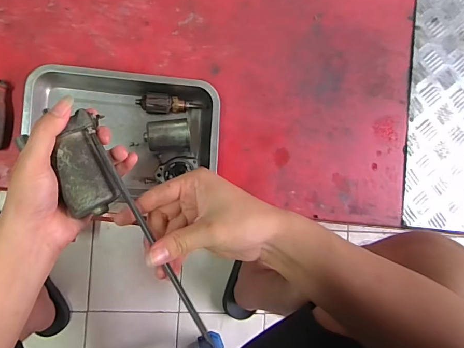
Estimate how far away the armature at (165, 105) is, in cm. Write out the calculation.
Opposite edges: (135, 103), (202, 103)
Actual span ≈ 11.6 cm
Span in the image = 202 - 135 = 67 px
Focal length ≈ 370 px
Distance from the camera = focal length × actual span / span in the image = 370 × 11.6 / 67 = 64.1 cm
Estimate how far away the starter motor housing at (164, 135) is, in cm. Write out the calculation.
Opposite edges: (144, 135), (190, 135)
Actual span ≈ 7.8 cm
Span in the image = 190 - 144 = 46 px
Distance from the camera = focal length × actual span / span in the image = 370 × 7.8 / 46 = 62.7 cm
